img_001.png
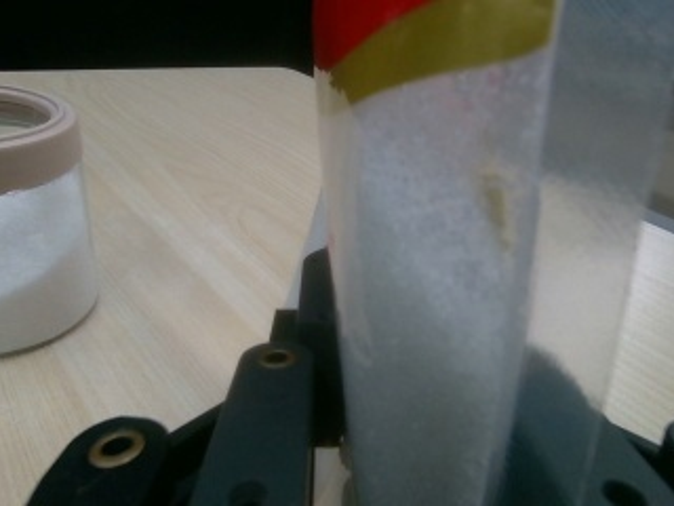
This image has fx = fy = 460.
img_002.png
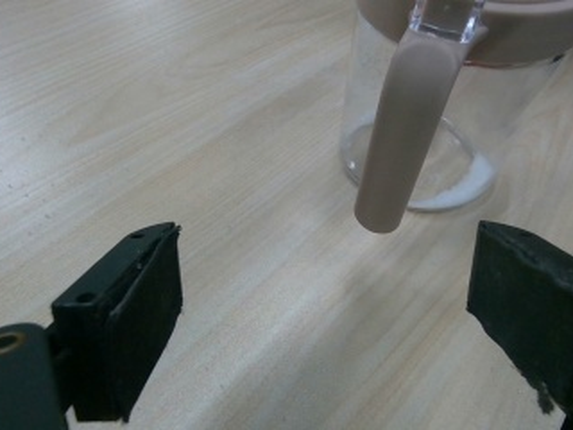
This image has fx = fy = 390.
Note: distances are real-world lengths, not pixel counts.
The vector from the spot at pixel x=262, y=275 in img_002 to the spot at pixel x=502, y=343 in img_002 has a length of 9.7 centimetres.
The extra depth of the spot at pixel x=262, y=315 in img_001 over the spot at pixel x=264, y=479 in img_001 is 19.1 centimetres.
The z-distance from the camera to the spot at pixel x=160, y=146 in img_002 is 21.0 centimetres.
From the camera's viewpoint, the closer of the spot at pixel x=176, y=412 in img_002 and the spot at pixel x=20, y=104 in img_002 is the spot at pixel x=176, y=412 in img_002.
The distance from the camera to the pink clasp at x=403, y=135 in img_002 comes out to 11.4 centimetres.
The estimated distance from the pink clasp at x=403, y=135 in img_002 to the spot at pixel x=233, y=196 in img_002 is 9.7 centimetres.
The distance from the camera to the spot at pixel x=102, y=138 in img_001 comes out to 40.0 centimetres.
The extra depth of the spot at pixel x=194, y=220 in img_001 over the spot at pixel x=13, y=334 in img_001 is 12.5 centimetres.
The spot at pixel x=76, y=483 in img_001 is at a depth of 5.3 centimetres.
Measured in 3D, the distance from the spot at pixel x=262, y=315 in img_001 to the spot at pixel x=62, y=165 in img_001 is 11.7 centimetres.
